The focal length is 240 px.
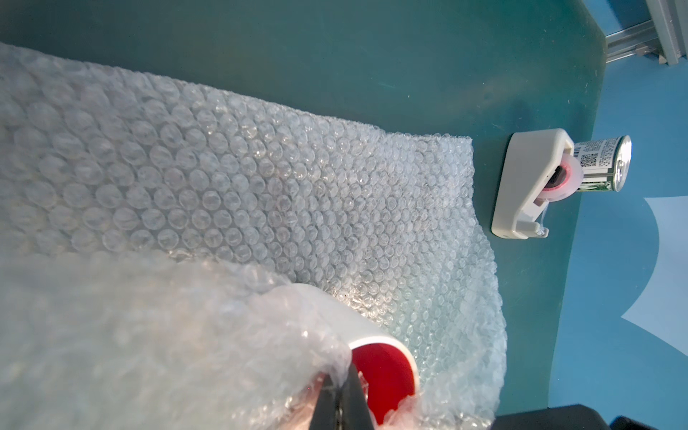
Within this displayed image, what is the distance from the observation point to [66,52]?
0.097 meters

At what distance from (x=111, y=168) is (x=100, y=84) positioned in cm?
3.2

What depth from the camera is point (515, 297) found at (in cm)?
36.5

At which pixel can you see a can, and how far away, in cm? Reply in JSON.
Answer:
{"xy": [603, 156], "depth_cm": 33.1}

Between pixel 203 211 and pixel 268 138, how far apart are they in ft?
0.161

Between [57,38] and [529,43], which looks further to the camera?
[529,43]

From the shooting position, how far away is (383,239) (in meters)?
0.179

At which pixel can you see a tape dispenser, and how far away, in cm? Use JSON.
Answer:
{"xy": [521, 178], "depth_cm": 26.8}

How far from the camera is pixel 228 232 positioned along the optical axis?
12.7 centimetres

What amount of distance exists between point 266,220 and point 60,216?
0.264ft

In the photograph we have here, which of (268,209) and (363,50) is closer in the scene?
(268,209)

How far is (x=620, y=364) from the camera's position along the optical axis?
0.439 metres

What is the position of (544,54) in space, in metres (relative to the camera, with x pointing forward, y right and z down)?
(0.306, 0.258, -0.198)

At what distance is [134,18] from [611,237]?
0.678 m

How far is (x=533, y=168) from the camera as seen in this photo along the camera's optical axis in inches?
10.21

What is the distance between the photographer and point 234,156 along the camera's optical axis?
0.125 meters

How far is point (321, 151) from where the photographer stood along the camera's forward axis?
0.148 metres

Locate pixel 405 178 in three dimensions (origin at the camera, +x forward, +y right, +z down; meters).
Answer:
(0.186, 0.049, -0.030)

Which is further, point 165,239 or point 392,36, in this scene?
point 392,36
